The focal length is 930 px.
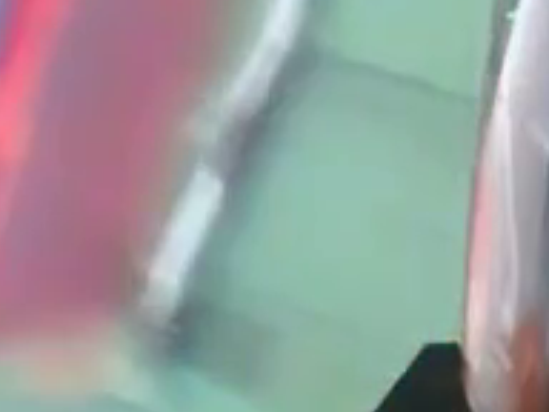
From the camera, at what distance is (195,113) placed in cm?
36.6

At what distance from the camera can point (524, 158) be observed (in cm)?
8.6

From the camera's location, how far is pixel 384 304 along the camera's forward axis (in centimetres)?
31.6

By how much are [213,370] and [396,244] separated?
0.090 meters

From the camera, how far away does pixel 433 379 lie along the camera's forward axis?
0.093 metres

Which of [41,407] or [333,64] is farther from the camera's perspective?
[41,407]

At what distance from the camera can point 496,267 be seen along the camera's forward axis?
89 millimetres

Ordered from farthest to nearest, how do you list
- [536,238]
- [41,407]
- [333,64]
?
[41,407], [333,64], [536,238]

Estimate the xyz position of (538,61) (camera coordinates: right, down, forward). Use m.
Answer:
(0.025, -0.014, 0.085)

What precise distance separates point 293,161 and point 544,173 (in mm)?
260

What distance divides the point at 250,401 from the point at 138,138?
0.350ft

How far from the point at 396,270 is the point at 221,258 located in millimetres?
75

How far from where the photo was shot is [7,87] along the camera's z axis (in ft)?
1.439

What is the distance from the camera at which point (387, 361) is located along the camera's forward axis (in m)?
0.312

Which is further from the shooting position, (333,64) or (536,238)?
(333,64)

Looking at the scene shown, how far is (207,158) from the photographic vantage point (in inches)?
14.25

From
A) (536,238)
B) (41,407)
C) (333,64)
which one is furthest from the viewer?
(41,407)

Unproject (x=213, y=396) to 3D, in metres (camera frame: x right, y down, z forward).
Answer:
(-0.022, 0.072, 0.354)

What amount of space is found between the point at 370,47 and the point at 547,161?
0.819 ft

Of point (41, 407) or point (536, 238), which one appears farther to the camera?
point (41, 407)

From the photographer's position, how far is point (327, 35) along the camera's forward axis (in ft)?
1.116

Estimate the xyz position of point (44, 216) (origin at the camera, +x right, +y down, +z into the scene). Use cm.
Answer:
(-7.9, 0.4, 34.2)

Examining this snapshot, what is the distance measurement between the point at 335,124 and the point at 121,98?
79 mm
